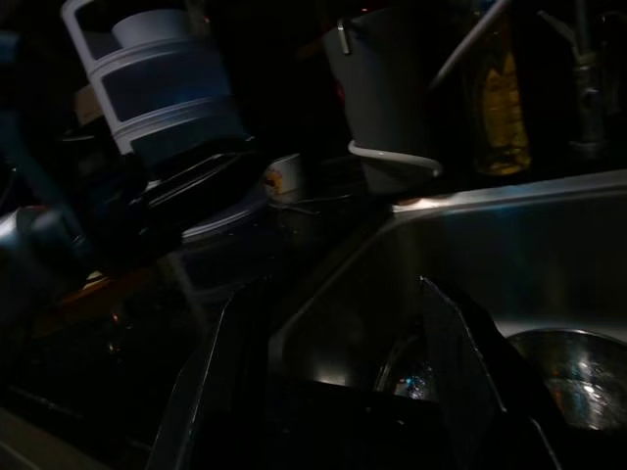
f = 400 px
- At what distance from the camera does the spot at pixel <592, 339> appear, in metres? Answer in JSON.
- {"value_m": 0.398}
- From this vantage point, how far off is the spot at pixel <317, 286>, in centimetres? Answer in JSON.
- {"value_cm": 41.9}
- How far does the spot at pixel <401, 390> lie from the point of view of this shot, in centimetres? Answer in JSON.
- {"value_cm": 43.1}
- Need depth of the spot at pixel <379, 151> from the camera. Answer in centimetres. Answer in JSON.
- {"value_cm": 53.1}
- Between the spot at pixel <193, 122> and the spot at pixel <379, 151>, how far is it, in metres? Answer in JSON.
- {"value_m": 0.313}
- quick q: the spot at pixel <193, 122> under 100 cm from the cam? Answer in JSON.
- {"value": true}
